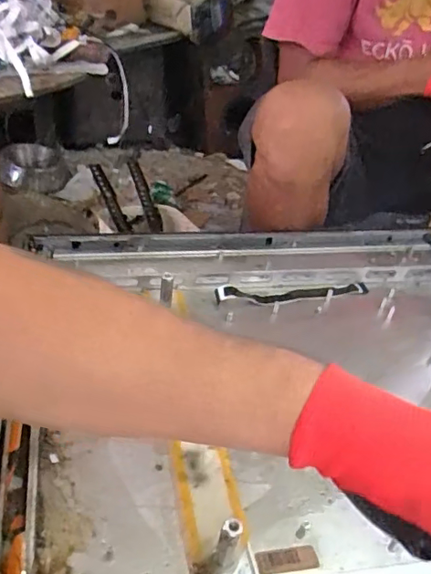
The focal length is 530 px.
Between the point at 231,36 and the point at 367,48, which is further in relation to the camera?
the point at 231,36

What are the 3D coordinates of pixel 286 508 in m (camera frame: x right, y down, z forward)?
(0.061, 0.195, 0.462)

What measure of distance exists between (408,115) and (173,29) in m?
0.967

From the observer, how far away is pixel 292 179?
73.0 cm

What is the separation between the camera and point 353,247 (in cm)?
82.8

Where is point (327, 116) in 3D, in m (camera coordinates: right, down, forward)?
(0.136, -0.209, 0.687)

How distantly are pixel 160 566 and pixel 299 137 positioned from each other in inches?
20.67

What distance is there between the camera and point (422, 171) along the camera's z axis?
1009 millimetres

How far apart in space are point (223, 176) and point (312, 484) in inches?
51.29

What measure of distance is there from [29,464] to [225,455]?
0.582ft

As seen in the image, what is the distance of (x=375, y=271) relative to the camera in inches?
29.76

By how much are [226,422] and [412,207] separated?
0.921 m

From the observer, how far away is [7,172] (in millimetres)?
1424

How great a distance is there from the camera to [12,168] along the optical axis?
1426 mm

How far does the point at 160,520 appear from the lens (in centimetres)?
43.5

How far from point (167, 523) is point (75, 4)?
1514 millimetres

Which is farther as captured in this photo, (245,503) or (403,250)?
(403,250)

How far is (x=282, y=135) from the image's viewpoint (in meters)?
0.701

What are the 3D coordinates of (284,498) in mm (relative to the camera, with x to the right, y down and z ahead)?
(61, 190, 471)

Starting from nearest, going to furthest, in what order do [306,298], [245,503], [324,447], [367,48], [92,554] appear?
[324,447] < [92,554] < [245,503] < [306,298] < [367,48]

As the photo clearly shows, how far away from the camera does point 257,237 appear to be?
0.799 meters

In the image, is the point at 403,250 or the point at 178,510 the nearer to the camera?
the point at 178,510

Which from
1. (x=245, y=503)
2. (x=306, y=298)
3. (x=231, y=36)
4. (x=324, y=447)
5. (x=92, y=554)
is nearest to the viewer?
(x=324, y=447)
